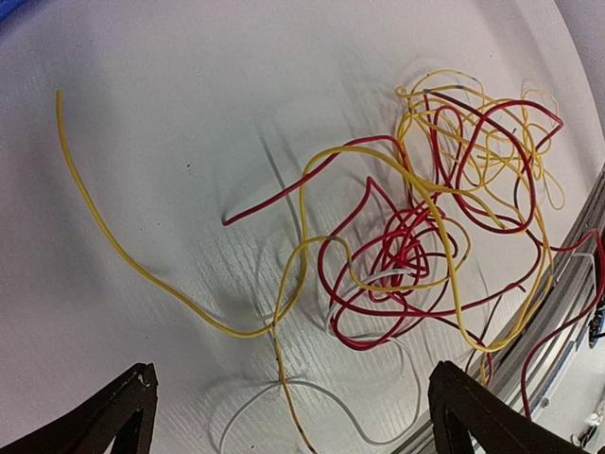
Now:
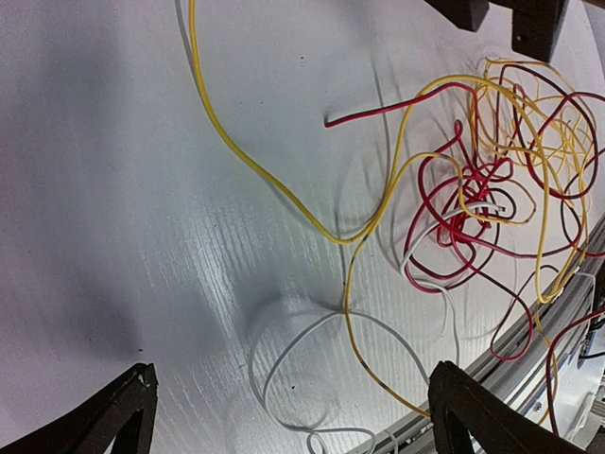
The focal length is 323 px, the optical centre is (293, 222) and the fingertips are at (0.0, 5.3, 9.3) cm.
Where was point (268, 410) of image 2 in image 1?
out of view
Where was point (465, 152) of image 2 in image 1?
[389, 201]
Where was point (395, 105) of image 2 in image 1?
[289, 187]
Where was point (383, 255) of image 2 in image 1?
[313, 325]
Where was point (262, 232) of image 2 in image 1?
[184, 336]
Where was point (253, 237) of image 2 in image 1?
[177, 343]
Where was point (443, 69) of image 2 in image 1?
[356, 112]
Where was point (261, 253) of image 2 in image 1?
[190, 351]
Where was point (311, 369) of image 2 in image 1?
[264, 430]
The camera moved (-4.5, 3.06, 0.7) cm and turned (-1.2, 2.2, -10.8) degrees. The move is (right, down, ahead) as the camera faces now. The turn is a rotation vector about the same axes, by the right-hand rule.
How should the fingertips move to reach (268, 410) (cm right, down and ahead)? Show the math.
Same point in image 1: out of view, so can't triangulate
Depth by eye ≈ 12.2 cm
Right of the camera ≈ -1.1 cm
Down from the camera ≈ 8.1 cm
Offset = (right, down, depth) − fingertips = (-1.1, 8.1, 12.2) − (0.0, 5.3, 9.3) = (-1.1, 2.8, 2.9) cm
Between the fingers? no
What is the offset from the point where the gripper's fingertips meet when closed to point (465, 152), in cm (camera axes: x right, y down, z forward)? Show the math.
Same point in image 1: (389, 201)
Lens distortion: too large to triangulate
Depth by eye ≈ 15.4 cm
Right of the camera ≈ 9.3 cm
Down from the camera ≈ -3.7 cm
Offset = (right, down, depth) − fingertips = (9.3, -3.7, 15.4) − (0.0, 5.3, 9.3) = (9.3, -9.0, 6.1) cm
Between the fingers? no
